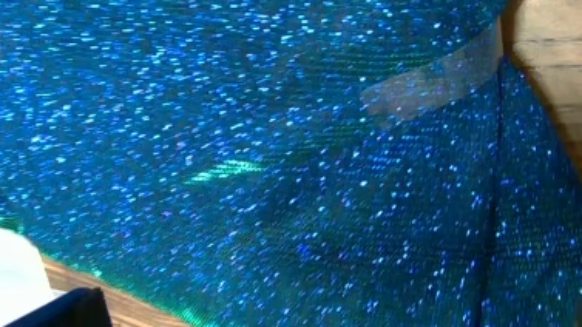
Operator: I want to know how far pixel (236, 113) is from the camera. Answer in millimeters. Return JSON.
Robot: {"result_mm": 138}
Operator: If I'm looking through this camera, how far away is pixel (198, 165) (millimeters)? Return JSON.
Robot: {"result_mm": 153}
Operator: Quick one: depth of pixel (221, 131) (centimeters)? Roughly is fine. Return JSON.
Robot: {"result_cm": 14}
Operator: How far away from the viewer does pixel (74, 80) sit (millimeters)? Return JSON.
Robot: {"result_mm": 154}
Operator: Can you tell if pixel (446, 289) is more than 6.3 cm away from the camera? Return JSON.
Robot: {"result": true}
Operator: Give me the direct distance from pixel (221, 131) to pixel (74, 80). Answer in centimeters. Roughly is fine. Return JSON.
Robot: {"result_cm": 5}
